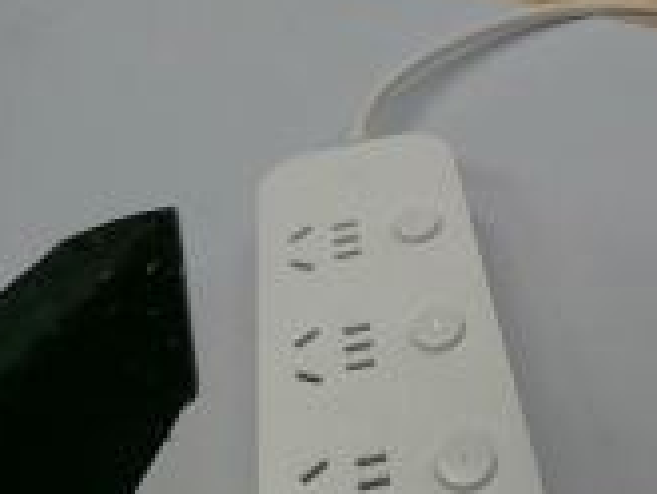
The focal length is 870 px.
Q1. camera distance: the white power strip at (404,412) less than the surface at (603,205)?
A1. Yes.

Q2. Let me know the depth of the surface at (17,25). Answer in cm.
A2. The camera is 49.9 cm from the surface at (17,25).

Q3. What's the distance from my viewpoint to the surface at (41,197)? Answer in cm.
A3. 37.8 cm from the camera.

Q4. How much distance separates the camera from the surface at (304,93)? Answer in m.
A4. Looks like 0.392 m.

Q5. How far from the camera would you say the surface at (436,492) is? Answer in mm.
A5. Approximately 207 mm.

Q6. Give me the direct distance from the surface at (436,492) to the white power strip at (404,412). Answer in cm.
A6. Close to 2.4 cm.

